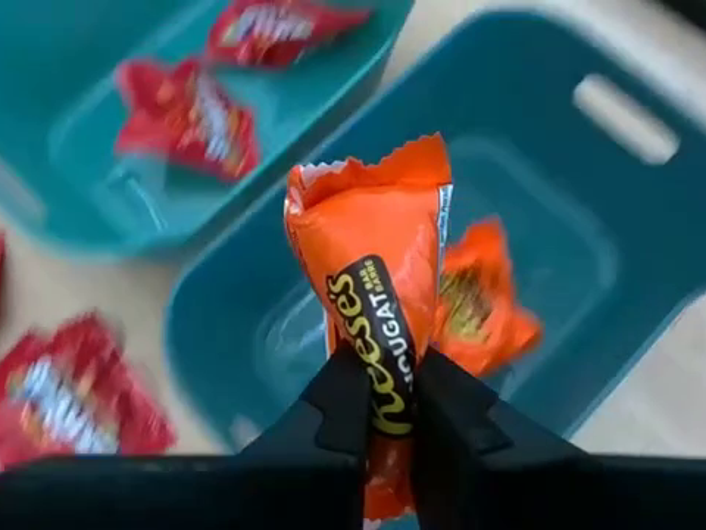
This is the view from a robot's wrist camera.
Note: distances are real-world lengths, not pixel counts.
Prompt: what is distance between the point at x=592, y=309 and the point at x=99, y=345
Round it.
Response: 24 centimeters

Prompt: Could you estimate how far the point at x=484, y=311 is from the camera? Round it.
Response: 22 centimeters

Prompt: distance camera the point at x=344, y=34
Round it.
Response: 26 centimeters

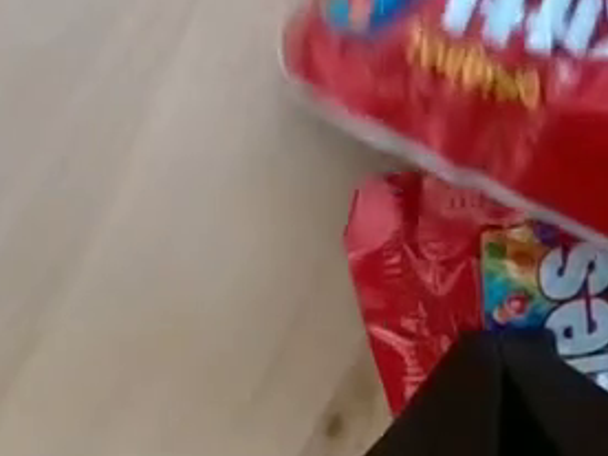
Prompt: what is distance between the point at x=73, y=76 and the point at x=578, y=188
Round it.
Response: 7 centimeters

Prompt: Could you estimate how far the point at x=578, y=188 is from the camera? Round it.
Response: 9 centimeters

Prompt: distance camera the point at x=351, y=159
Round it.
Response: 10 centimeters

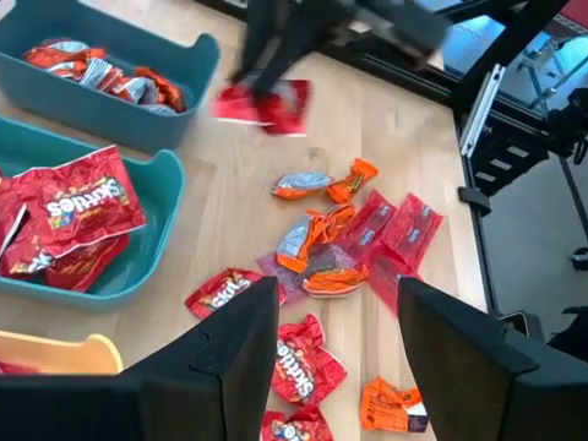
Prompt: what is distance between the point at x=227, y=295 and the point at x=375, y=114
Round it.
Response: 39 centimeters

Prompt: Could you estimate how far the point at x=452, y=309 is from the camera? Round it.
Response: 8 centimeters

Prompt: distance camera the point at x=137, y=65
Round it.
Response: 47 centimeters

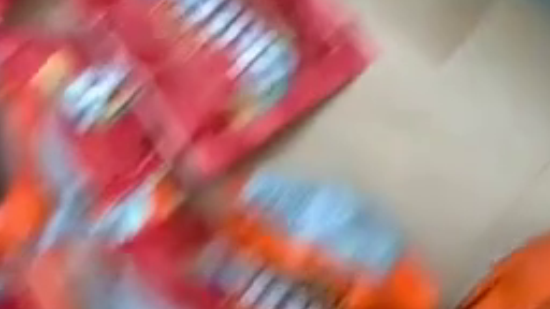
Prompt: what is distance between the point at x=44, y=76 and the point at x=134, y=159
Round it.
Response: 4 centimeters

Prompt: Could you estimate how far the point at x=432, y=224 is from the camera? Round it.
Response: 22 centimeters

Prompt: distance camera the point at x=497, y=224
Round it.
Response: 21 centimeters

